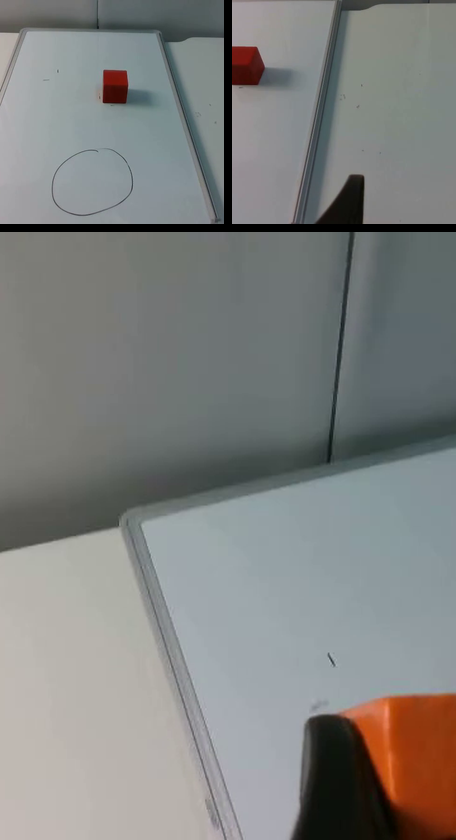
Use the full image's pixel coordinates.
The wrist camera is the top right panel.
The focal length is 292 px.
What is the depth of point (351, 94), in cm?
53.1
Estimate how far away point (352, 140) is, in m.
0.466
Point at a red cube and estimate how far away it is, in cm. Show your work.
Location: (243, 65)
Endpoints: (243, 46), (243, 84)
Apparent span = 84 - 46 = 38 px
Real span ≈ 6.7 cm
Depth = focal length × real span / apparent span = 292 × 6.7 / 38 = 51.5 cm
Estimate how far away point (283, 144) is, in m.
0.457
